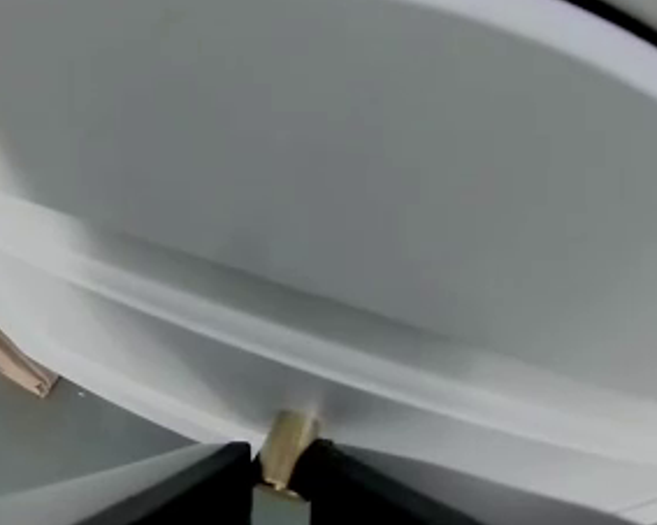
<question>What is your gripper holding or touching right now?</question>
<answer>A small gold-coloured knob or peg</answer>
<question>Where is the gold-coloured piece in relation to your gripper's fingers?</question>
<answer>The gold-coloured piece is between the tips of the two black fingers.</answer>
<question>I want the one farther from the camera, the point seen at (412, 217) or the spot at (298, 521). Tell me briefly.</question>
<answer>The spot at (298, 521), I'd say.</answer>
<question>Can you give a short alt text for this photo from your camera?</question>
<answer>Robot gripper at a white, curved surface</answer>
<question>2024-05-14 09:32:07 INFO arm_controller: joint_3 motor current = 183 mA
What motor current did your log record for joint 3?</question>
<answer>183 mA</answer>
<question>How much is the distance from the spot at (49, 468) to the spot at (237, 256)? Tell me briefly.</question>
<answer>0.295 m</answer>
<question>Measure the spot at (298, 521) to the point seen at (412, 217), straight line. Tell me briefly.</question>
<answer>Close to 0.263 m.</answer>
